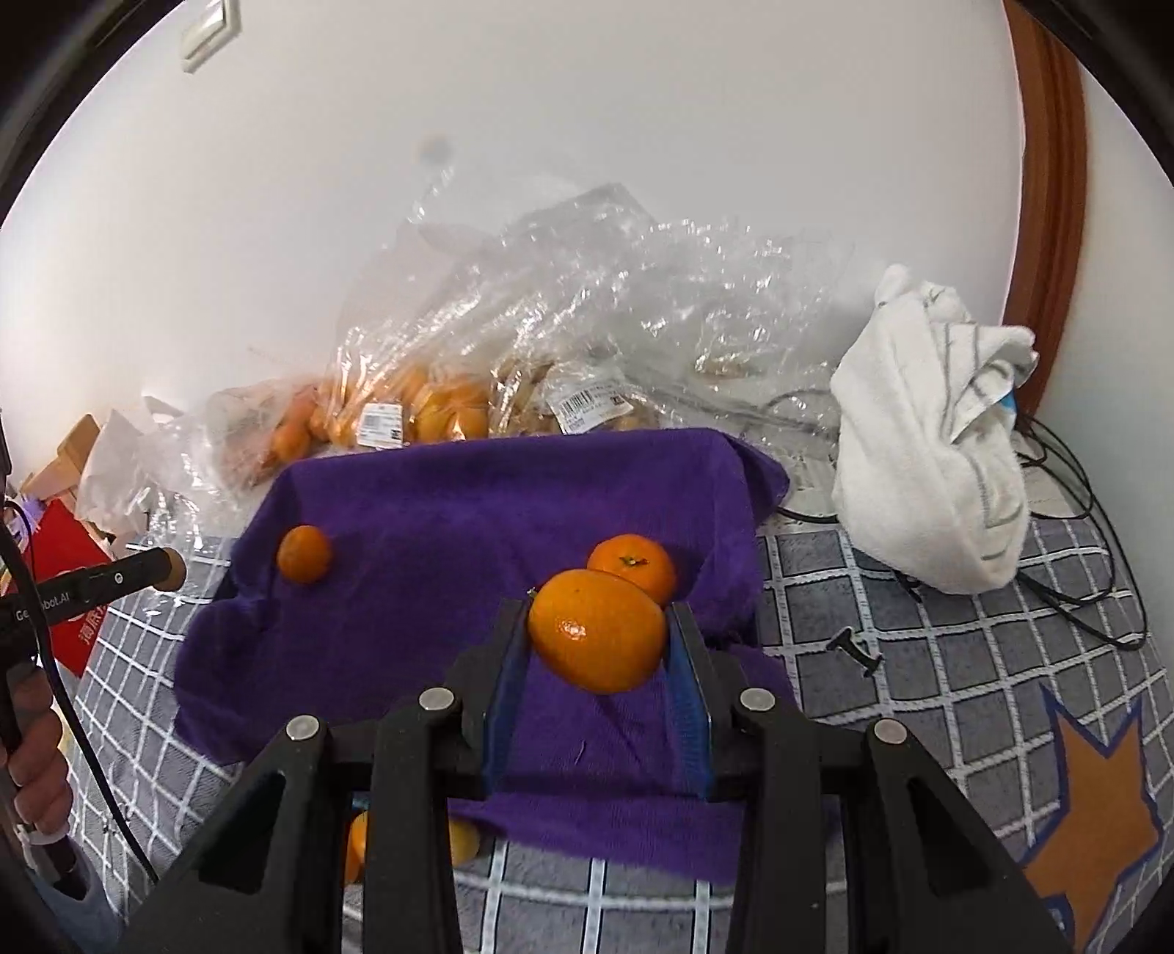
Tell me how wide the orange at column 593, row 624 is. Measure in cm. Answer in JSON.
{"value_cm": 3.5}
how far between the white cloth at column 931, row 498 and the orange at column 593, row 624
Measure in cm. Answer in JSON.
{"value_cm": 17.9}
For the orange at column 593, row 624 and the white cloth at column 931, row 498, whose distance to the camera is larger? Answer in JSON.
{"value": "white cloth"}
